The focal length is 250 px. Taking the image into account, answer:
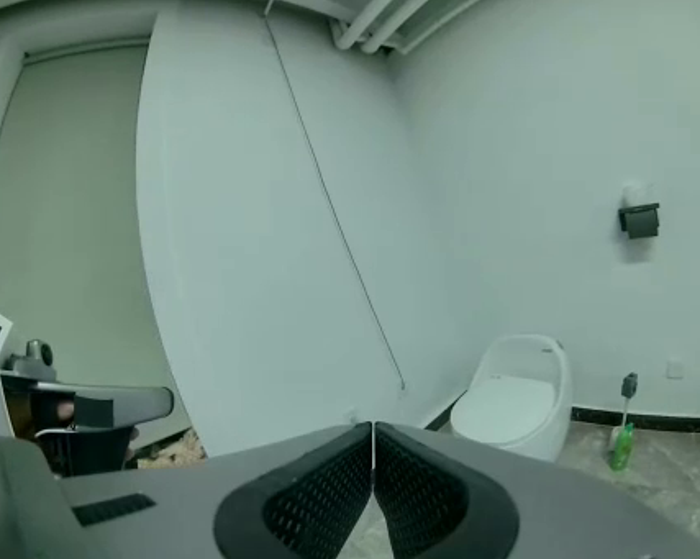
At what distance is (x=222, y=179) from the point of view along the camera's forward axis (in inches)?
34.92

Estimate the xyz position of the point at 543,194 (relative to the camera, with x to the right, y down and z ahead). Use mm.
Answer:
(948, -452, 1004)

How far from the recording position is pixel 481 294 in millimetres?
1378

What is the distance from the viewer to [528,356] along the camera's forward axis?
896 mm

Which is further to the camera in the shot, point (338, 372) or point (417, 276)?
point (417, 276)

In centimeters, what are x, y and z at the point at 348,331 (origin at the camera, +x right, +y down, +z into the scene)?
(-0.9, 23.7, 110.3)

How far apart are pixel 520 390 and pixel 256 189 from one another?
1.35 meters

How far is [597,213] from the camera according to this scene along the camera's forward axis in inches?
31.96

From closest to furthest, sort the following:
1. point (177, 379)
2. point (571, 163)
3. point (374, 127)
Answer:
point (177, 379) → point (571, 163) → point (374, 127)

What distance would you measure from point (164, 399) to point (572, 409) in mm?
1712

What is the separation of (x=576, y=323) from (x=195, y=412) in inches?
67.47

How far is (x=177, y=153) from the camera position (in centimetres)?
80.2

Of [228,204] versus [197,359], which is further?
[228,204]

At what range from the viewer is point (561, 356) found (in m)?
0.78

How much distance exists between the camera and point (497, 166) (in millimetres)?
1166

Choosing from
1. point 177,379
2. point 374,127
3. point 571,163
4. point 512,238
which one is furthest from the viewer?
point 374,127

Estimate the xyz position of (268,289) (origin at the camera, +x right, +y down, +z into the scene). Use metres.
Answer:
(-0.314, 0.035, 0.935)

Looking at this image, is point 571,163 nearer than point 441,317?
Yes

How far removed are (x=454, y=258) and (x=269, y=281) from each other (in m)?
1.12

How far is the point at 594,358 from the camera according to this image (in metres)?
0.87

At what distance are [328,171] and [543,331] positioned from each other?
1.41 m

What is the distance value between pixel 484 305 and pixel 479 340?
24.0cm

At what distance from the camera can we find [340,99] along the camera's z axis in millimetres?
1268
